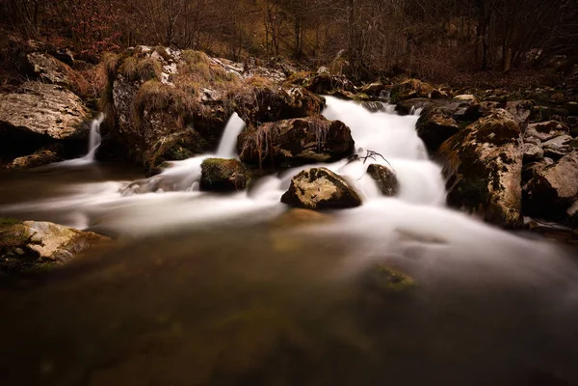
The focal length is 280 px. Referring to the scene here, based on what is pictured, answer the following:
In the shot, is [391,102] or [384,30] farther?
[384,30]

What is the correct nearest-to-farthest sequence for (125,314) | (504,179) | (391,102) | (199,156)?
1. (125,314)
2. (504,179)
3. (199,156)
4. (391,102)

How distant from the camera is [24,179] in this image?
6469 millimetres

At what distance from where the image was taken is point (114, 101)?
7480 millimetres

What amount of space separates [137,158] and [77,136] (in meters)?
2.21

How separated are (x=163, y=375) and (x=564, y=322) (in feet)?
10.1

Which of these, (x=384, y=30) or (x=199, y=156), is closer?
(x=199, y=156)

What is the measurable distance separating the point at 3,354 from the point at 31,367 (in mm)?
275

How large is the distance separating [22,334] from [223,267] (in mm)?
1574

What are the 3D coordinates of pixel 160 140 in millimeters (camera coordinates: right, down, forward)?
(-3206, -1309, 7047)

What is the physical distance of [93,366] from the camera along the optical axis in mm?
1787

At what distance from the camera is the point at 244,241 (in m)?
3.69

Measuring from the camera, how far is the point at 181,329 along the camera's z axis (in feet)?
6.93

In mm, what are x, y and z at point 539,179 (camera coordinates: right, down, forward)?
(3689, -191, 4156)

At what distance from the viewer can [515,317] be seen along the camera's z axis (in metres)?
2.37

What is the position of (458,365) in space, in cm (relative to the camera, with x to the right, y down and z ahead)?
(113, 115, 189)

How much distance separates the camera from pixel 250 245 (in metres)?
3.58

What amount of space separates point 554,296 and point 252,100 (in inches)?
248

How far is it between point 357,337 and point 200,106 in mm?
6563

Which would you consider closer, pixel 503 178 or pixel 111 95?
pixel 503 178

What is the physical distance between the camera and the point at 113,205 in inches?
199

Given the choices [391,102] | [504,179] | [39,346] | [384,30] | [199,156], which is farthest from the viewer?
[384,30]

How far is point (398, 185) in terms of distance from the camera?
5.35m
